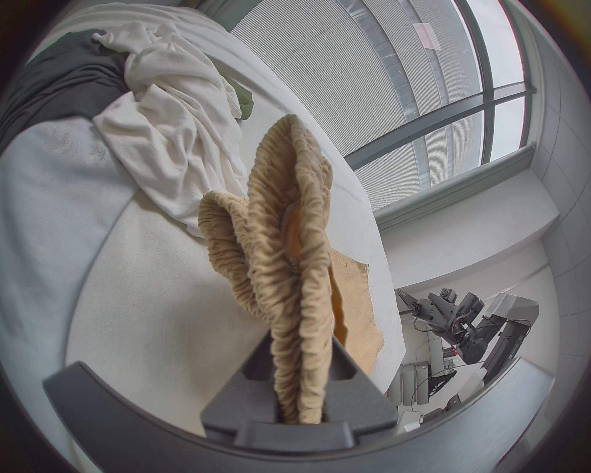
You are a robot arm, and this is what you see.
### distance camera the spot at pixel x=333, y=118
1.027 m

### distance camera the spot at pixel x=171, y=162
0.102 m

### distance camera the spot at pixel x=232, y=330
0.128 m

